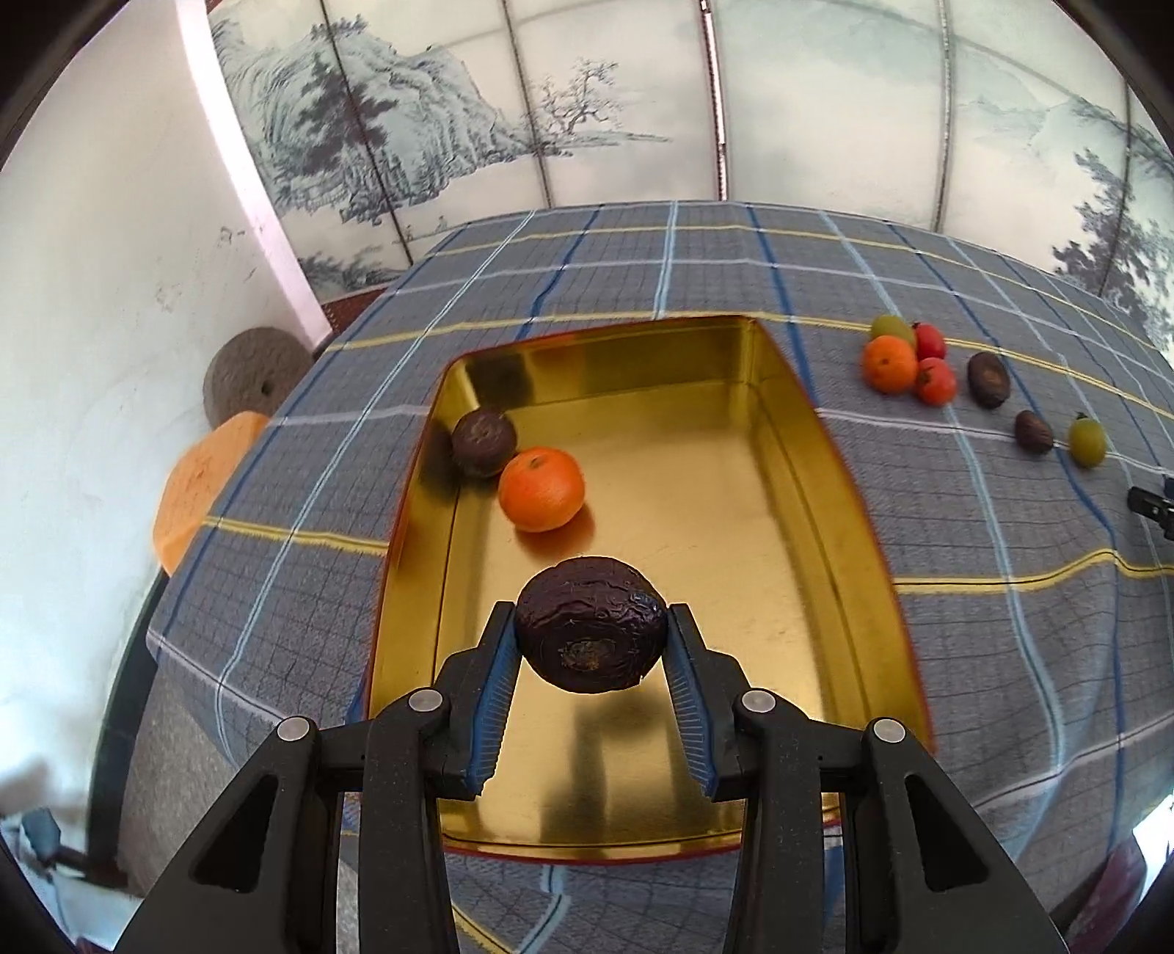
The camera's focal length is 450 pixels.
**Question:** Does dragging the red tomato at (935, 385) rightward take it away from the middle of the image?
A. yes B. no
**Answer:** A

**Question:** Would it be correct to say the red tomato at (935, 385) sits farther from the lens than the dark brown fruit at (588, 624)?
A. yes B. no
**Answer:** A

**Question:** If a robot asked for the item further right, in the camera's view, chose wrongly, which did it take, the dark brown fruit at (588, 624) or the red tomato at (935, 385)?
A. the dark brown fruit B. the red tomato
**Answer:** A

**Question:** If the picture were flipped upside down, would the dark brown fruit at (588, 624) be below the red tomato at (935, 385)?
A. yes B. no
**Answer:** B

